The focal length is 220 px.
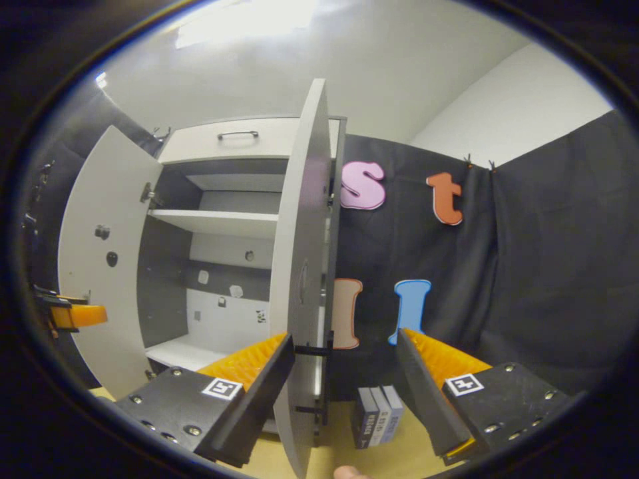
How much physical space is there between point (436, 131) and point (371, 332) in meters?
1.784

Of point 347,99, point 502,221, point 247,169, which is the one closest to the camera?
point 247,169

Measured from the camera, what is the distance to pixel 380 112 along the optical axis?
1.573m

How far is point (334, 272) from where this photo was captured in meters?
0.384

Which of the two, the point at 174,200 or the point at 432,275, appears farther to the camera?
the point at 432,275

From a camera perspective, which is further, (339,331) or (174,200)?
(339,331)

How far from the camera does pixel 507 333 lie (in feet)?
1.618

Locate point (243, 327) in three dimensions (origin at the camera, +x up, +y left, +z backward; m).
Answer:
(-0.358, 0.282, -0.692)

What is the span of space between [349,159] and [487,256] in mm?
716

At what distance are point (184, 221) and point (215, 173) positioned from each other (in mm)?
177

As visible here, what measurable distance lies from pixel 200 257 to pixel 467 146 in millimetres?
1610

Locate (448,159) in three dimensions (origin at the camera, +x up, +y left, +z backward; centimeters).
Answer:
(43.5, -59.8, -82.1)

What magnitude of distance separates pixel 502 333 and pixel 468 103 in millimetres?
1718

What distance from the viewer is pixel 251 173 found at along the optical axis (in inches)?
21.34

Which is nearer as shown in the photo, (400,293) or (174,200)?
(174,200)

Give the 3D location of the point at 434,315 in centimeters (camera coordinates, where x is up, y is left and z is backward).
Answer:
(-32.5, -42.9, -68.2)

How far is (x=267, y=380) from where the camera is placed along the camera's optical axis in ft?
0.289

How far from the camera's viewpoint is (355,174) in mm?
774

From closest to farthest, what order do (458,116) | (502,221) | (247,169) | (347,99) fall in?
(247,169) < (502,221) < (458,116) < (347,99)

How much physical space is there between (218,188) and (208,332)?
1.967 feet

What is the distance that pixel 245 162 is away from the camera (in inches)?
18.65

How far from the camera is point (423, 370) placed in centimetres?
8.0

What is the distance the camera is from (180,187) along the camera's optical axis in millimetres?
576
